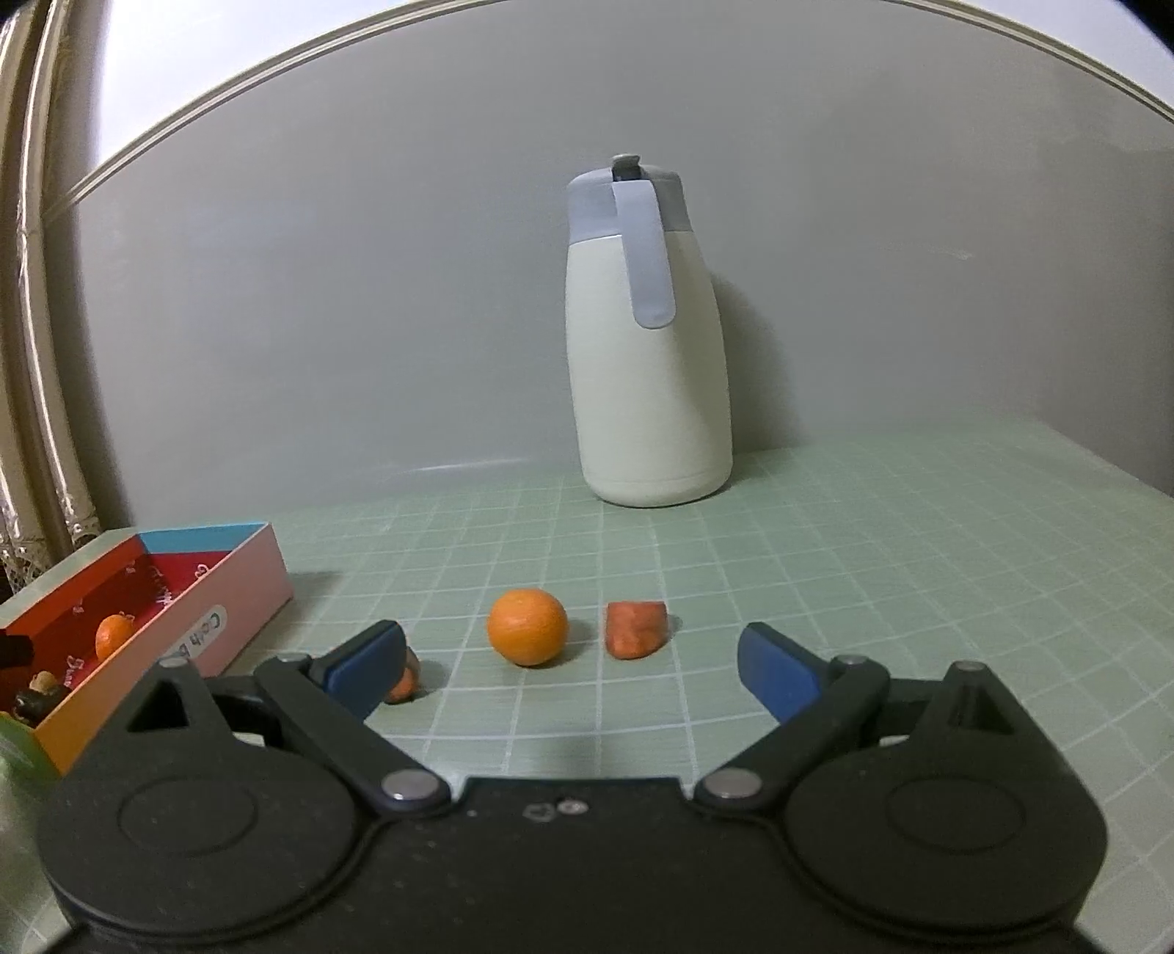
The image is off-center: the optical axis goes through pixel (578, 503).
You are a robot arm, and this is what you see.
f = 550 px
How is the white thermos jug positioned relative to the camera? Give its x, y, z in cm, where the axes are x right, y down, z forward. (5.1, -10.2, 37.9)
